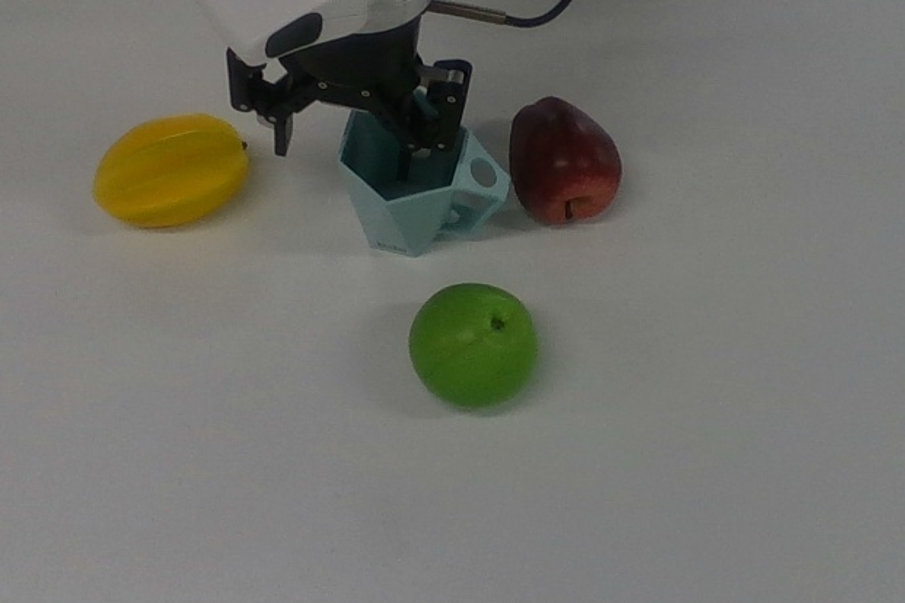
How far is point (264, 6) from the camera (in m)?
0.64
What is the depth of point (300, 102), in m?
0.77
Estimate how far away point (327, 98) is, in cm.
77.4
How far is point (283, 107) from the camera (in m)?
0.79
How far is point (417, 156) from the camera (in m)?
0.81
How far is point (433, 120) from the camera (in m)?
0.80
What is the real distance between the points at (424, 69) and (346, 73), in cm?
6.3
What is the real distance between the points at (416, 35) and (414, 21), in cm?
1.8
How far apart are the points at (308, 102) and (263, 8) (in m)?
0.14
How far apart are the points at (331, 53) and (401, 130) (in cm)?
10.4
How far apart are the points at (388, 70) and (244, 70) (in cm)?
9.9
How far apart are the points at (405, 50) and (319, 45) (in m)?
0.05
